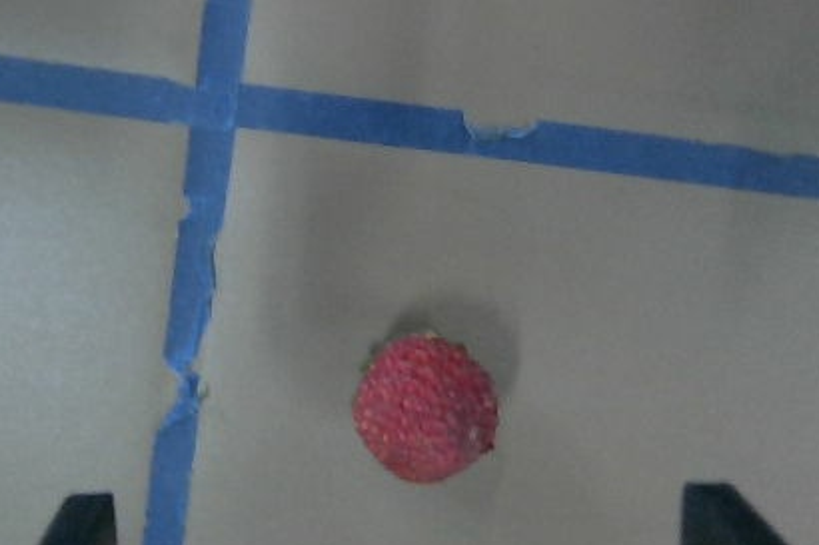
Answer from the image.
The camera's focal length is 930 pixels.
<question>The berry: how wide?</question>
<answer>Roughly 0.028 m.</answer>
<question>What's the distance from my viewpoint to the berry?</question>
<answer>Somewhere near 0.186 m.</answer>
